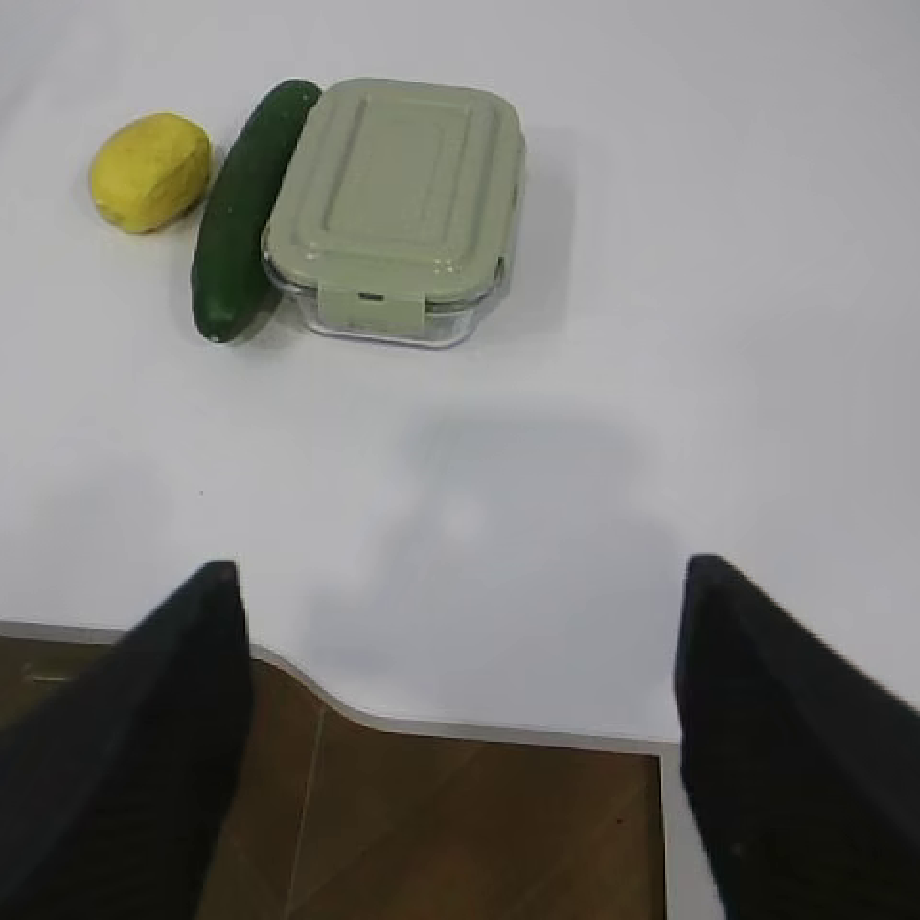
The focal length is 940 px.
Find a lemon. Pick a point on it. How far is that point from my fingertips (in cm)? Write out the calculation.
Where the fingertips would meet: at (459, 622), depth ~ 12.1 cm
Lemon: at (150, 171), depth ~ 45.3 cm
Forward = object depth - fingertip depth = 45.3 - 12.1 = 33.2 cm
Right of the fingertips ~ -15.1 cm
Down from the fingertips ~ -14.7 cm
Straight-line distance = sqrt(forward**2 + right**2 + down**2) = sqrt(33.2**2 + (-15.1)**2 + (-14.7)**2) = 39.3 cm
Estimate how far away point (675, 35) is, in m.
0.585
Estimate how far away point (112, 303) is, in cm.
45.0
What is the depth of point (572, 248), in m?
0.480
